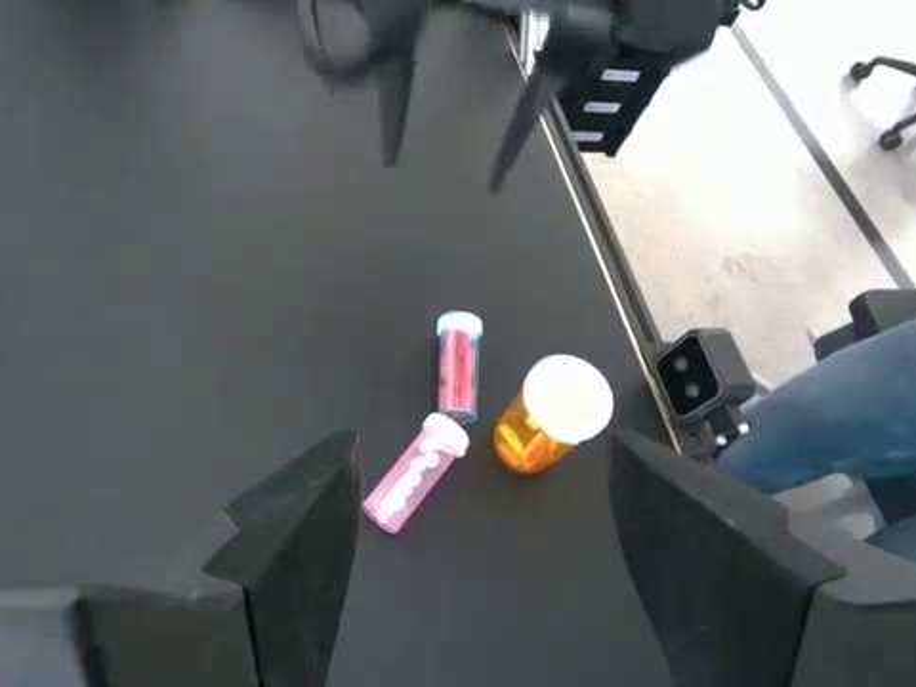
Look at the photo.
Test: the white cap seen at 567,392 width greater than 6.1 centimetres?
No.
